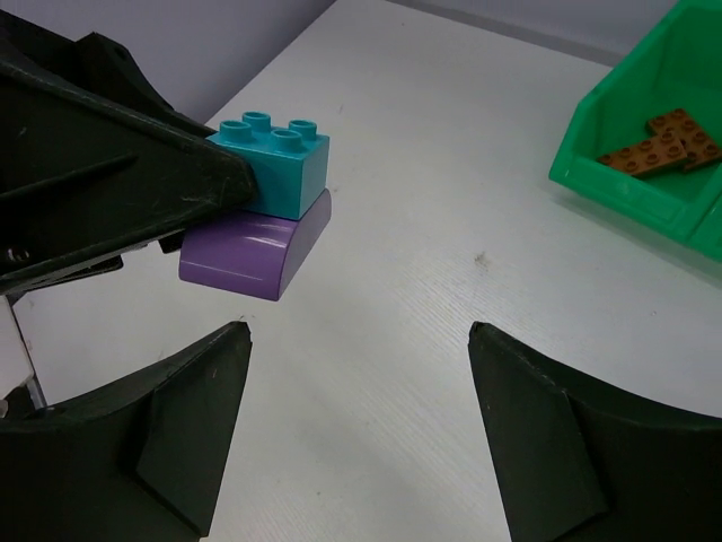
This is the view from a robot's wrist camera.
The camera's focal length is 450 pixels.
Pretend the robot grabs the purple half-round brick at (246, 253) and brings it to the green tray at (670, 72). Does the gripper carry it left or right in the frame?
Right
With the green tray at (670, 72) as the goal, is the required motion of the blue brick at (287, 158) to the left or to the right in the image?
Right
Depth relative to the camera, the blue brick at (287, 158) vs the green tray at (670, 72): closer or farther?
Closer
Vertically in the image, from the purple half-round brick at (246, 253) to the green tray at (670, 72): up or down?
Up
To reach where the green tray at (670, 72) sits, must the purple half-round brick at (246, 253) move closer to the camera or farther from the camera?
Farther
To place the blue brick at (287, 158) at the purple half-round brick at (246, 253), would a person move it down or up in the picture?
Down
